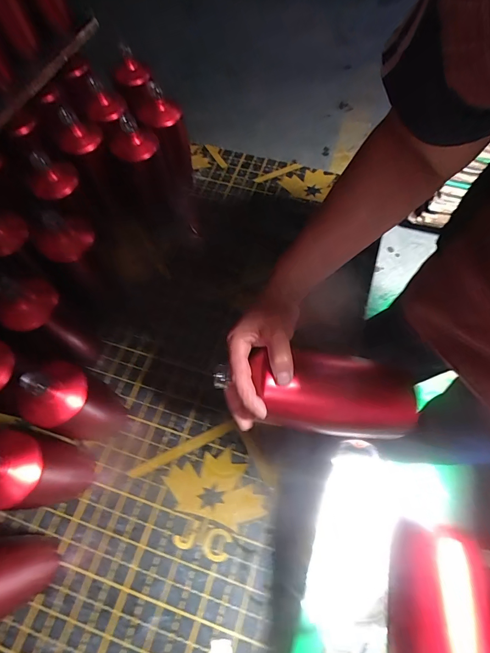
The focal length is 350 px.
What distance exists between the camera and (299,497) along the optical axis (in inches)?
20.34

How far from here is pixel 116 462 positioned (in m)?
0.537

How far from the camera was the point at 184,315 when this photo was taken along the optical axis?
0.642 m

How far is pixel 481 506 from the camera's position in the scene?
1092mm

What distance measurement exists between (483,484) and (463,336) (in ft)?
3.083

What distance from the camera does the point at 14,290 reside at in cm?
44.1

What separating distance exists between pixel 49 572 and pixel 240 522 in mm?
256

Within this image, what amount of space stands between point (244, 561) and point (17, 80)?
79.7 centimetres

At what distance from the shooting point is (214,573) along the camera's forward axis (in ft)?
1.577

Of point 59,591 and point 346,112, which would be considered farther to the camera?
point 346,112

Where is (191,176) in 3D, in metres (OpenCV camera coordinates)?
(-0.115, -0.324, 0.760)

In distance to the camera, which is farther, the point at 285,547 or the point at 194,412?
the point at 194,412

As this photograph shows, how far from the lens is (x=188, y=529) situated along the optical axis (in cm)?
50.2

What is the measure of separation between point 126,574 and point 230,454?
0.208 metres

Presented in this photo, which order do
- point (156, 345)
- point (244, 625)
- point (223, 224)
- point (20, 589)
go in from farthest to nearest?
point (223, 224) > point (156, 345) > point (244, 625) > point (20, 589)

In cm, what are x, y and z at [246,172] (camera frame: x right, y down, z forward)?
(0.4, -34.8, 79.5)

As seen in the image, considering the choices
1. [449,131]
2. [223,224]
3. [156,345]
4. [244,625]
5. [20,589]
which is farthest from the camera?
[223,224]

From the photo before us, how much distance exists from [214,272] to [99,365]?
267 mm

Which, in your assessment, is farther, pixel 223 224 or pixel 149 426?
pixel 223 224

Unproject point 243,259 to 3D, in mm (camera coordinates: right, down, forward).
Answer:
(-3, -131, 689)

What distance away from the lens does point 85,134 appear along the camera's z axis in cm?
57.5

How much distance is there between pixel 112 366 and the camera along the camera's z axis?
23.59 inches

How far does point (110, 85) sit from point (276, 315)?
592 millimetres
